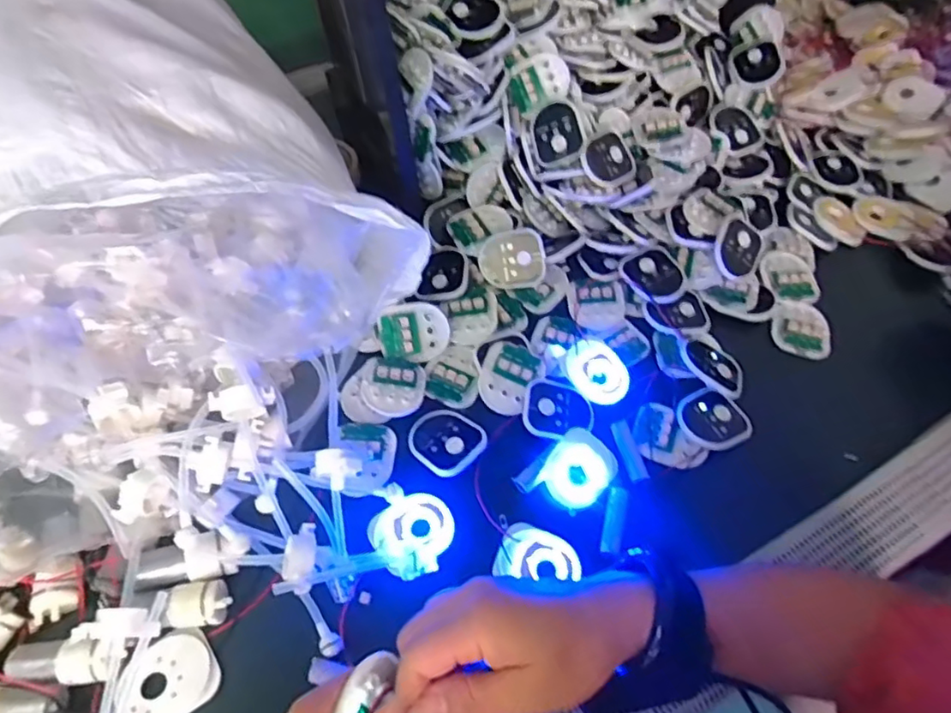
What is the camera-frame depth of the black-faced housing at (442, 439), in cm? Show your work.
Edge pixels: (420, 417), (471, 464)
True size across the line of sight ≈ 5.3 cm
Apparent size = √((471 − 420)² + (464 − 417)²) = 69 px
Focal length ≈ 610 px
Depth = focal length × true size ÷ apparent size = 610 × 5.3 ÷ 69 = 46.9 cm
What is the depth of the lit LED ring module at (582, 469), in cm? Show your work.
Edge pixels: (601, 441), (553, 499)
True size across the line of sight ≈ 5.6 cm
Apparent size = √((601 − 553)² + (499 − 441)²) = 75 px
Depth = focal length × true size ÷ apparent size = 610 × 5.6 ÷ 75 = 45.5 cm
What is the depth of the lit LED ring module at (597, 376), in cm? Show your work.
Edge pixels: (575, 343), (619, 401)
True size across the line of sight ≈ 6.0 cm
Apparent size = √((619 − 575)² + (401 − 343)²) = 73 px
Depth = focal length × true size ÷ apparent size = 610 × 6.0 ÷ 73 = 50.1 cm
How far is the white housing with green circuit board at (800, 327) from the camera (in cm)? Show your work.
Edge pixels: (770, 331), (830, 331)
True size across the line of sight ≈ 5.5 cm
Apparent size = 830 − 770 = 60 px
Depth = focal length × true size ÷ apparent size = 610 × 5.5 ÷ 60 = 55.9 cm
